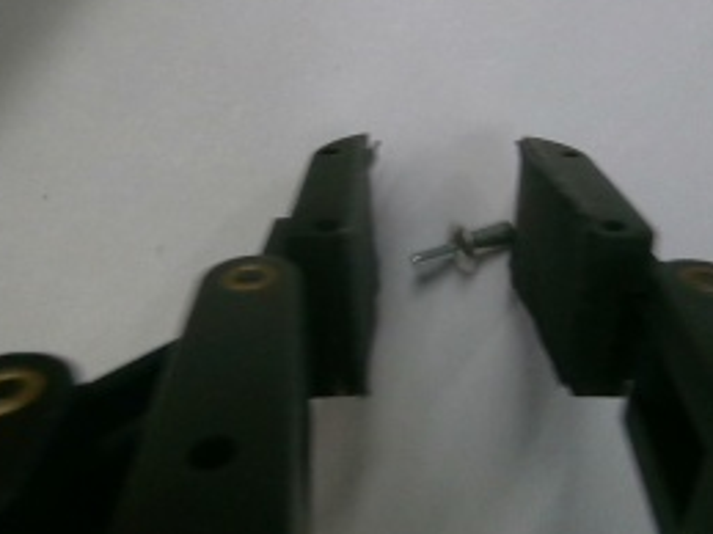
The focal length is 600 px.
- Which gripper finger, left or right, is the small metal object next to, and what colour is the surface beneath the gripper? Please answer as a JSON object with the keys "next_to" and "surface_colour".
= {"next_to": "right gripper finger", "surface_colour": "white"}
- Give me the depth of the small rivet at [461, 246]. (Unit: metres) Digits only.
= 0.108
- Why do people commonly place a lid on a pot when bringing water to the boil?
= A lid keeps heat in, so the water boils sooner.
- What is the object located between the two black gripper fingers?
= It is a small metal rivet.
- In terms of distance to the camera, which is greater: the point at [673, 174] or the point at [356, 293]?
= point at [673, 174]
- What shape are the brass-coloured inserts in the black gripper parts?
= The brass-coloured inserts are ring-shaped.
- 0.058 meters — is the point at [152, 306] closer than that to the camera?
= no
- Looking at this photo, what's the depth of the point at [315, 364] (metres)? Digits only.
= 0.079
